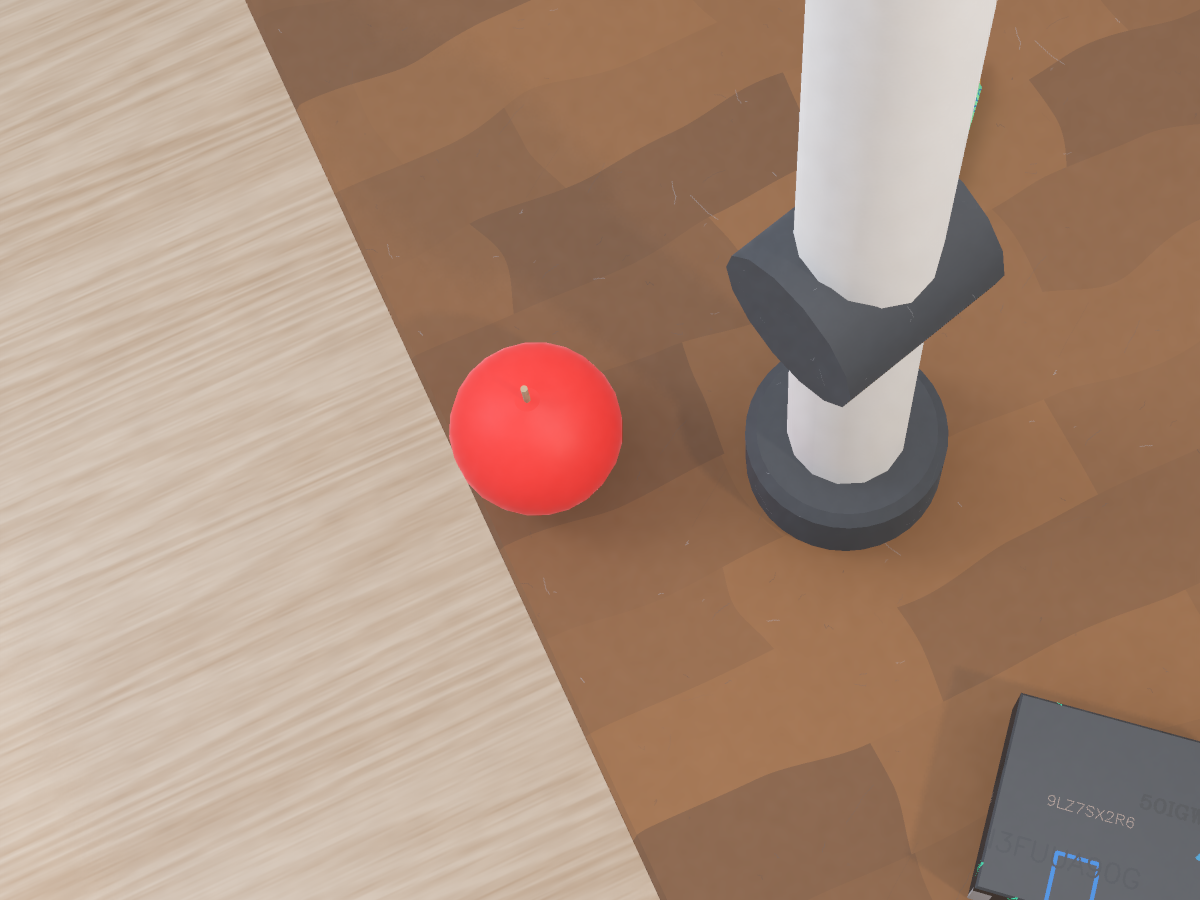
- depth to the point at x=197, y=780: 54.9 inches.
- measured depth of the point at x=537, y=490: 27.5 inches.
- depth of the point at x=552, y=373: 27.5 inches.
